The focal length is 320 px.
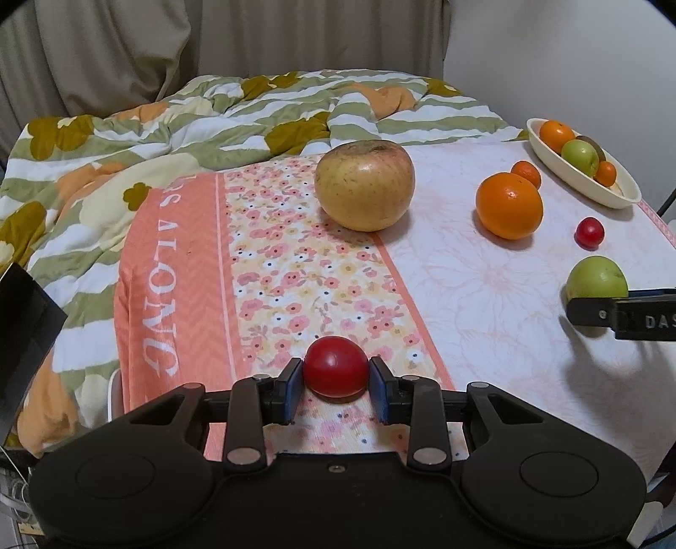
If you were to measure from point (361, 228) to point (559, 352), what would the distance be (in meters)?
0.167

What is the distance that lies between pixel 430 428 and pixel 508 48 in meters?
1.334

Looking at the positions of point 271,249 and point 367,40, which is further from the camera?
point 367,40

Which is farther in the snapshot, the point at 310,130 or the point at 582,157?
the point at 310,130

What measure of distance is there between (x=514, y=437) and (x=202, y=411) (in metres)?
0.091

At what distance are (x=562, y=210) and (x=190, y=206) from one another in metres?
0.376

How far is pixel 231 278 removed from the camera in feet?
0.679

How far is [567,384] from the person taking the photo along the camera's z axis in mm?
163

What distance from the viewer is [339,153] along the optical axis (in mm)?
201

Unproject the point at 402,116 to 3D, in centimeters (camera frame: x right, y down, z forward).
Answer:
(18.8, -51.5, 80.1)

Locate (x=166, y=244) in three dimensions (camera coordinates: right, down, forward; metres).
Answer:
(-0.130, -0.037, 0.212)

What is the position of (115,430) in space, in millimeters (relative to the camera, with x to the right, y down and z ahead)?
(-57, 35, 60)

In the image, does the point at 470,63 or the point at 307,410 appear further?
the point at 470,63

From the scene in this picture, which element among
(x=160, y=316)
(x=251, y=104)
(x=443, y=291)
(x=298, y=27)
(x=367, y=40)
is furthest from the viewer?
(x=367, y=40)

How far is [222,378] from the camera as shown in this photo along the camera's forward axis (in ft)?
0.546

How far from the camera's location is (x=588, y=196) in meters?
0.285

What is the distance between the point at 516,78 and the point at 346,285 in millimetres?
1205

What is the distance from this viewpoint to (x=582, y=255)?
234 millimetres

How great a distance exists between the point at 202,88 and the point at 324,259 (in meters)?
1.092

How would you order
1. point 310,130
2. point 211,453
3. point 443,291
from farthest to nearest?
point 310,130 > point 443,291 > point 211,453

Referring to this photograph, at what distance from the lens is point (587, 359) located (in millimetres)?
173

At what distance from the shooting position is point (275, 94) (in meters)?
0.870

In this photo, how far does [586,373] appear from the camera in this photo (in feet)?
0.546
